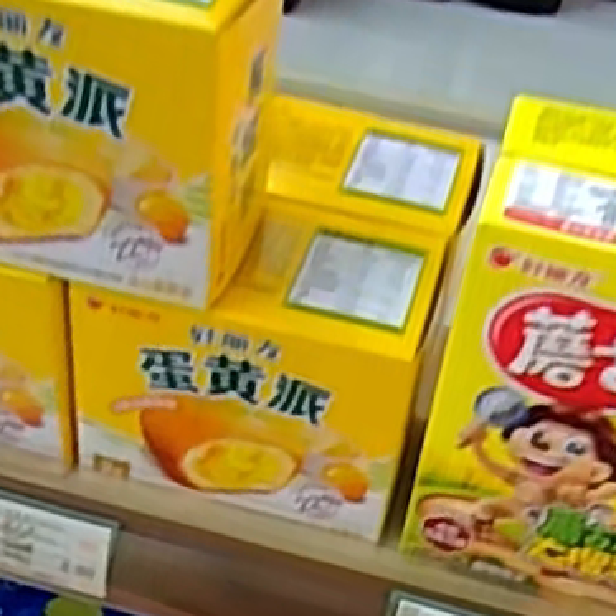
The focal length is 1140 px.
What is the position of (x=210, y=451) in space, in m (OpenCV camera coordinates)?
(-0.032, 0.047, 0.369)

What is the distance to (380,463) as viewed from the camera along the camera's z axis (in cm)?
35.4

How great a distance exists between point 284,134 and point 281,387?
0.107 metres

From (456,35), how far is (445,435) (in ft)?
1.726

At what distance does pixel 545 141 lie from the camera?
1.062ft

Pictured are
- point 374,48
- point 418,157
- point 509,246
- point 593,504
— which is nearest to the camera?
point 509,246

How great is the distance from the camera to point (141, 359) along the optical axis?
35.1 cm

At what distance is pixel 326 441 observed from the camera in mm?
354

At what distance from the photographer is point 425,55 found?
80.9 centimetres

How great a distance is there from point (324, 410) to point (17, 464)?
0.117 meters

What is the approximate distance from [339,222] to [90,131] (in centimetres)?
9.9

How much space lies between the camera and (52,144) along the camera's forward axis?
311mm

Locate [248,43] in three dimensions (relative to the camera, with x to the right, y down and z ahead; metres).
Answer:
(-0.015, -0.068, 0.305)

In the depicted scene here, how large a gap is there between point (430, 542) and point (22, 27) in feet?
0.645

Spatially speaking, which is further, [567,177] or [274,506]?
[274,506]

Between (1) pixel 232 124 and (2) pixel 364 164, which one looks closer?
(1) pixel 232 124

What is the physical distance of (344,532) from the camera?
0.375 metres

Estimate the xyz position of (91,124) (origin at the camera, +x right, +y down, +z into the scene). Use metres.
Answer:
(-0.056, -0.047, 0.304)

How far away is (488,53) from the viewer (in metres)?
0.816

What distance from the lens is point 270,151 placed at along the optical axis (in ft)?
1.307

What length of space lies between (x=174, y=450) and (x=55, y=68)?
13.3cm

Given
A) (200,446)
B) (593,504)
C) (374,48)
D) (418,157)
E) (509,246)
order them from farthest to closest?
(374,48) → (418,157) → (200,446) → (593,504) → (509,246)

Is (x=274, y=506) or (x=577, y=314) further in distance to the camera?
(x=274, y=506)
